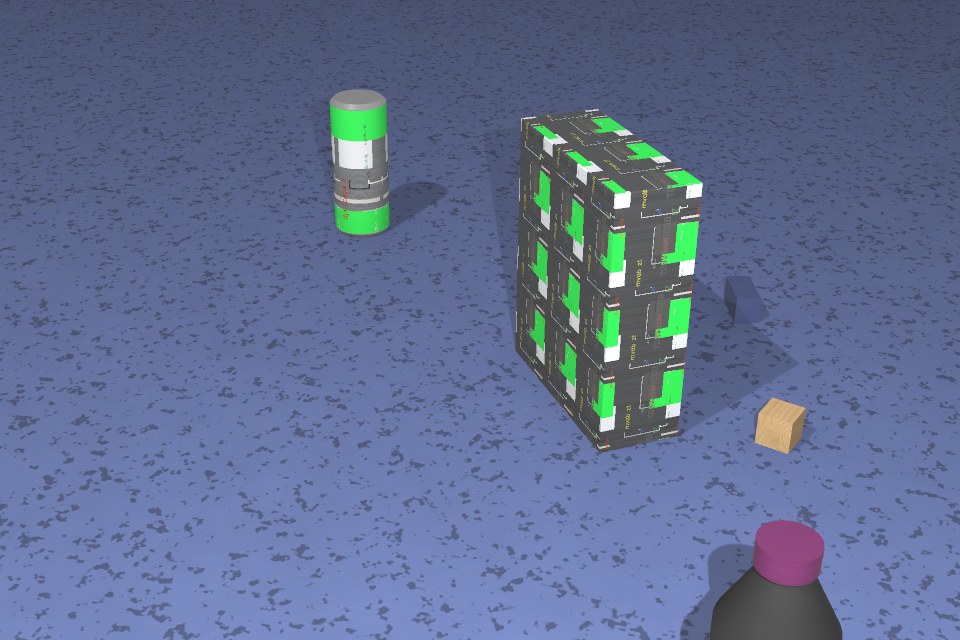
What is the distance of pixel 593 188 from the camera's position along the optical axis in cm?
83.1

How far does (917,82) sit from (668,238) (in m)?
0.998

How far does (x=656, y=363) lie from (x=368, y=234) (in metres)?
0.426

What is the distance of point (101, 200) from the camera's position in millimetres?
1295

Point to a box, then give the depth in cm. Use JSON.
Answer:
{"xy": [605, 275], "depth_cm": 83.6}

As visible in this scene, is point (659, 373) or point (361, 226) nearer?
point (659, 373)

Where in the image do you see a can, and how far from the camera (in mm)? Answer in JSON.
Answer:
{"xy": [360, 162], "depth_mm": 1180}

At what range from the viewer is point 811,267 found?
1.169 m

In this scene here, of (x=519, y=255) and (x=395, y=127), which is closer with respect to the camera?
(x=519, y=255)

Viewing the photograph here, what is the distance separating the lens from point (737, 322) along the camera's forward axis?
3.511 ft

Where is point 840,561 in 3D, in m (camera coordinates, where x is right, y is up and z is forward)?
(0.227, -0.152, 0.791)

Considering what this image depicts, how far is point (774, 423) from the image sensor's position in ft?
2.930

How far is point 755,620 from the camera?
1.825ft

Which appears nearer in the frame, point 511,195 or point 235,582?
point 235,582

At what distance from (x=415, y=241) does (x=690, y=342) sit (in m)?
0.308

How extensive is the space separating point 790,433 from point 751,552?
122 mm

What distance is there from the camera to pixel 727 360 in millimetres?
1014

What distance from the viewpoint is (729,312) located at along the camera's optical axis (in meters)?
1.087

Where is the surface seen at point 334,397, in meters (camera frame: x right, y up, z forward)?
(-0.111, -0.059, 0.959)
